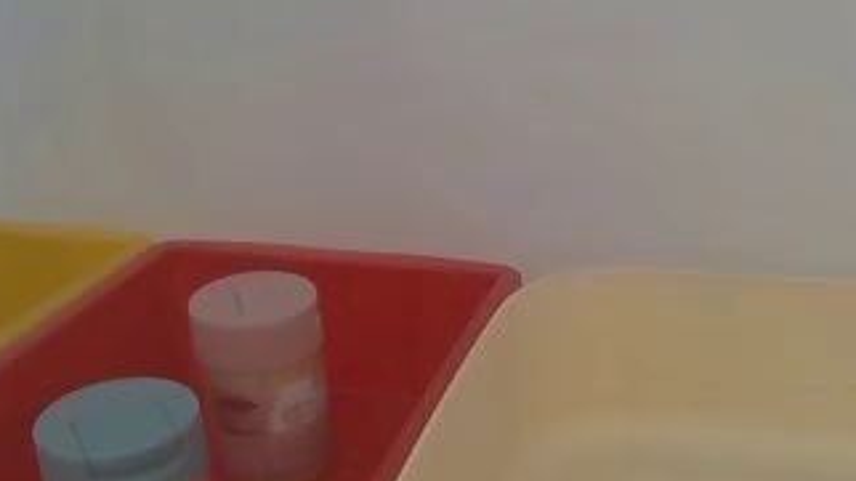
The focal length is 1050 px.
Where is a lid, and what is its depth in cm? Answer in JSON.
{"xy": [118, 447], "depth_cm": 31.0}
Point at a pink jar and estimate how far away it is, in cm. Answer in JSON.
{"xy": [253, 317], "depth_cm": 39.3}
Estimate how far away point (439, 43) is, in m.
0.513
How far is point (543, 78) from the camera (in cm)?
50.9
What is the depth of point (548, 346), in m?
0.445
